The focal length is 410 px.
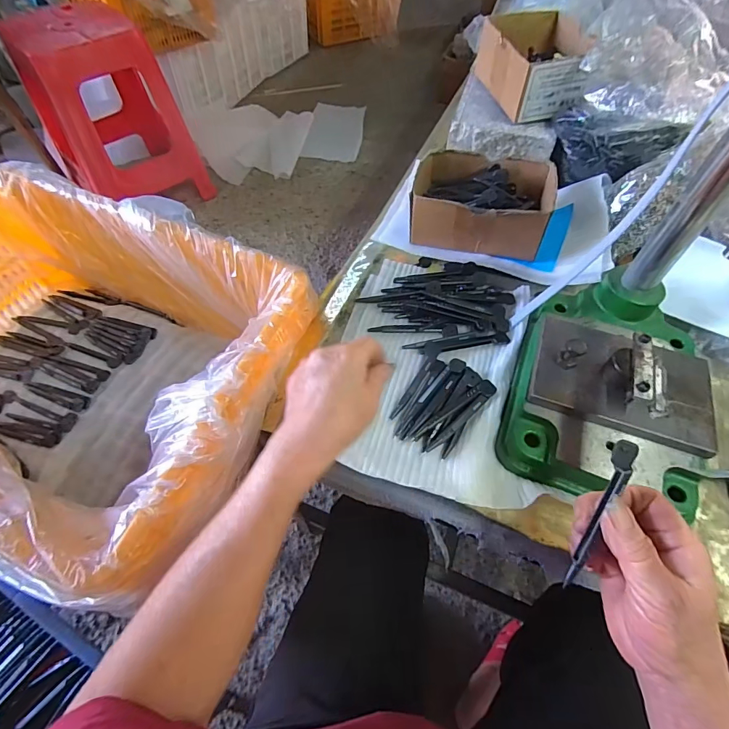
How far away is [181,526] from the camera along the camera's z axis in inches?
14.36

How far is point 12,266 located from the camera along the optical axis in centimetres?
59.0

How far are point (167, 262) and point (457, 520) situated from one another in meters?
0.445

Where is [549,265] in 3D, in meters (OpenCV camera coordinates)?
(0.221, -0.118, 0.494)

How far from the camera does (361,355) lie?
316 mm

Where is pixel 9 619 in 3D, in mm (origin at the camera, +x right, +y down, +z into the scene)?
(-404, 290, 469)

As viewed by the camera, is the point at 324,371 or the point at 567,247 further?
the point at 567,247

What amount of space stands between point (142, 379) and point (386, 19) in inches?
86.03

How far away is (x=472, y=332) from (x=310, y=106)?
1.566 meters

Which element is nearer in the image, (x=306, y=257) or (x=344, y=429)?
(x=344, y=429)

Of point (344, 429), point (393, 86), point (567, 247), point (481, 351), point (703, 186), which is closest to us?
point (344, 429)

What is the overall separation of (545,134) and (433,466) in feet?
1.523

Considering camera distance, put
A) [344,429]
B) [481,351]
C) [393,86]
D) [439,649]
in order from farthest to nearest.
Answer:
[393,86], [439,649], [481,351], [344,429]

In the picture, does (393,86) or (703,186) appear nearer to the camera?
(703,186)

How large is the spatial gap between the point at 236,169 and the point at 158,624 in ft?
4.804

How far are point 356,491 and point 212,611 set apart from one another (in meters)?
0.166

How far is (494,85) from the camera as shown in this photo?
0.575m

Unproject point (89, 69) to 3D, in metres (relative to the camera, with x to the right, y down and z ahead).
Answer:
(-0.627, -0.671, 0.947)

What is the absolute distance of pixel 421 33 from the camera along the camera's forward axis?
207.1 centimetres

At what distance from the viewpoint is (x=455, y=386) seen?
0.408m

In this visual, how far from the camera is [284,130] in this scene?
5.032 ft

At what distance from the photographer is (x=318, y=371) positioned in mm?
307

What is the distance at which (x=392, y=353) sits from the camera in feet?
1.457
